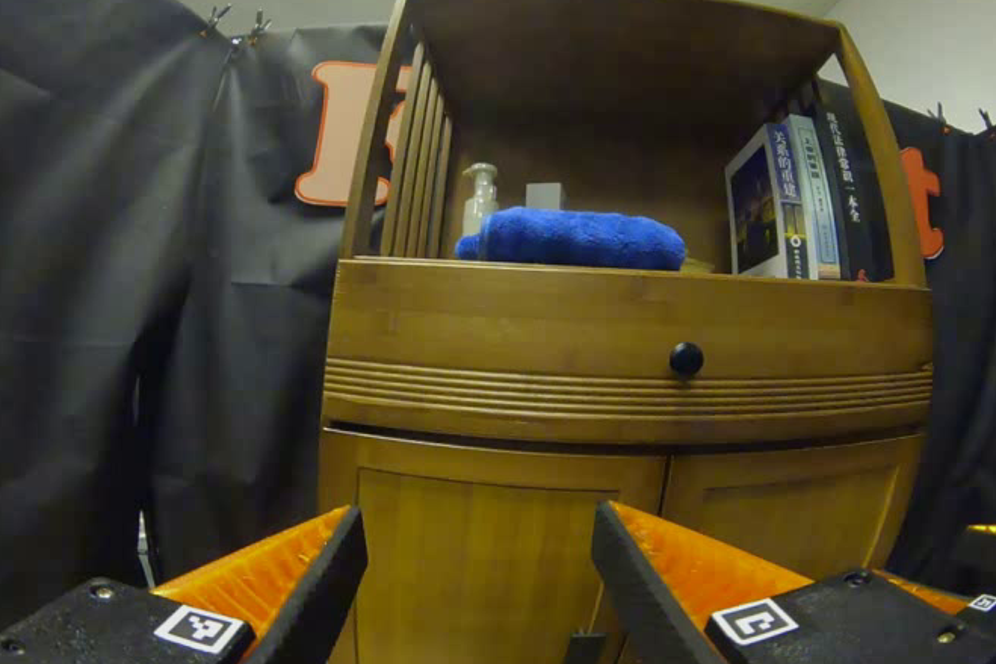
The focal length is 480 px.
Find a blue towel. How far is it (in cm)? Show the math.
Pixel: (556, 238)
Endpoints: (485, 233), (683, 244)
Size in pixels = √((683 − 485)² + (244 − 233)²) = 198 px
Real size ≈ 16.3 cm
Distance from the camera = focal length × real size ÷ size in pixels = 480 × 16.3 ÷ 198 = 39.5 cm
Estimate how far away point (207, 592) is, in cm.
7.8
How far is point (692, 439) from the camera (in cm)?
30.5
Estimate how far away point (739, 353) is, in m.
0.312
